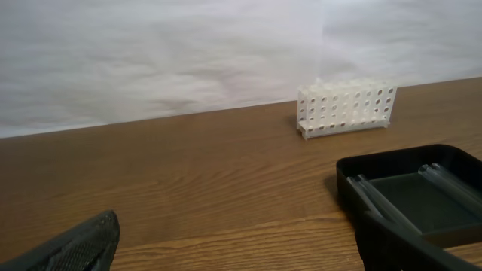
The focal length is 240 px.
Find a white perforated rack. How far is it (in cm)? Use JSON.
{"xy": [343, 106], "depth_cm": 46.6}
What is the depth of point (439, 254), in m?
0.07
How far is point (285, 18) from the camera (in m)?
0.55
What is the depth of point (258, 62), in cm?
59.0
